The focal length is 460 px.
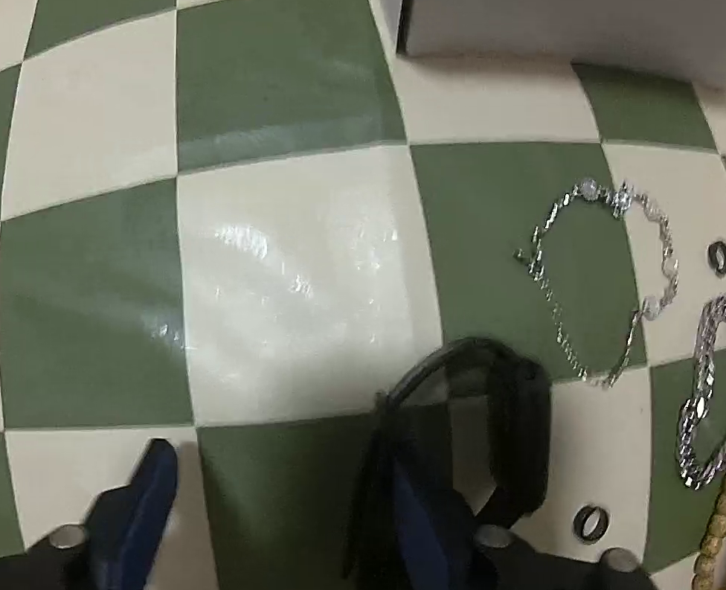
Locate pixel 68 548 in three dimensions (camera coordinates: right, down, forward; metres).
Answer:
(-0.052, 0.046, 0.060)

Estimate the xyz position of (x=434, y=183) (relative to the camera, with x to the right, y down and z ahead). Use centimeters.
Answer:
(2.4, -3.5, 14.2)

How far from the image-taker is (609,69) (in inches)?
6.13

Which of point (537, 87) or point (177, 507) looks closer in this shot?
point (177, 507)

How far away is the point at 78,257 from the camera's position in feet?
0.431

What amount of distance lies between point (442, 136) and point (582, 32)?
74mm

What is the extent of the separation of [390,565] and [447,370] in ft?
0.204

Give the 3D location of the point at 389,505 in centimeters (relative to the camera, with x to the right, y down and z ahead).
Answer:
(1.0, 6.2, 12.6)

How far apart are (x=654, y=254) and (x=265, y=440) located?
0.151m

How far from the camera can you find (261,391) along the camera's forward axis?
0.129 metres

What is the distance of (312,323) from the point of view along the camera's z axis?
0.133m

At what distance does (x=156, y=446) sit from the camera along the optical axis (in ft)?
0.346

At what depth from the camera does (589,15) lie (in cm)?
12.6

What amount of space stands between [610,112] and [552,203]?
5.5cm

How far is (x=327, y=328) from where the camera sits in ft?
0.436

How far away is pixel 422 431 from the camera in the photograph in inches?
5.12

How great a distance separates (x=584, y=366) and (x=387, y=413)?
0.067 m

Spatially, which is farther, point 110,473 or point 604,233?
point 604,233

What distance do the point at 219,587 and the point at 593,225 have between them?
0.565ft

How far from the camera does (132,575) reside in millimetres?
65
